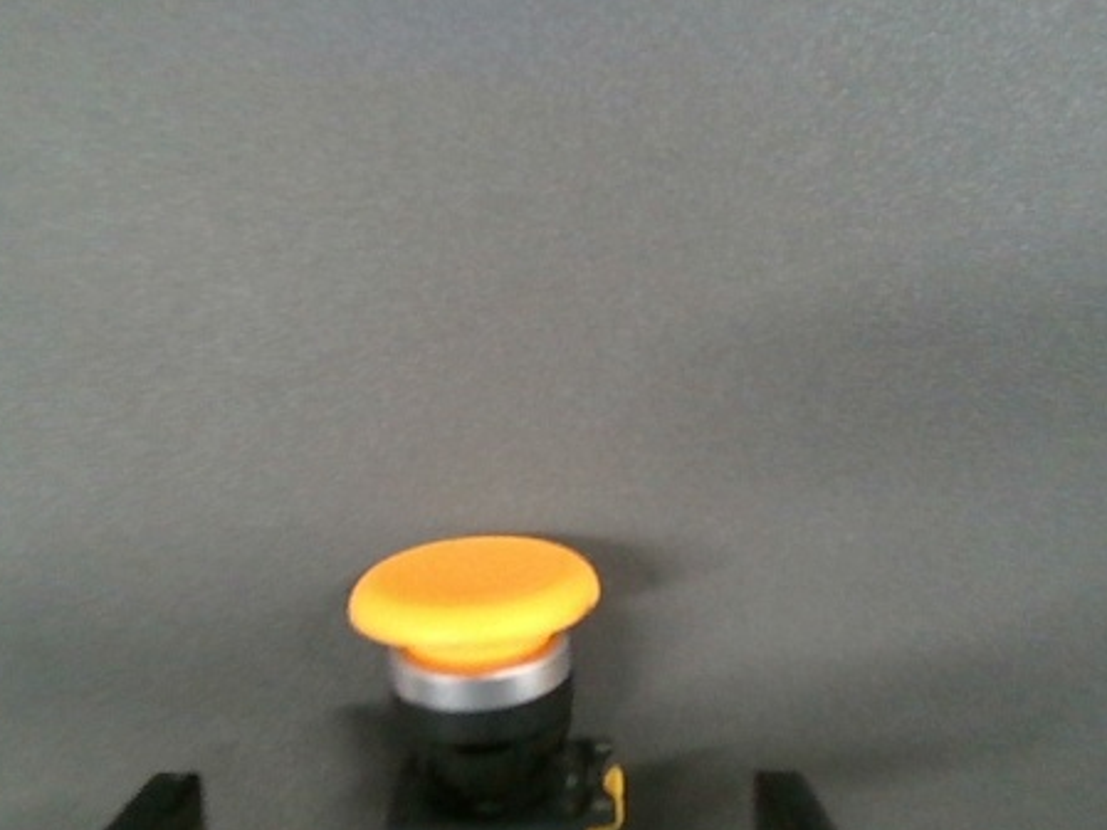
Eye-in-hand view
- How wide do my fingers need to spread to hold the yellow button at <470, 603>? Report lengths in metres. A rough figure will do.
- Around 0.04 m across.
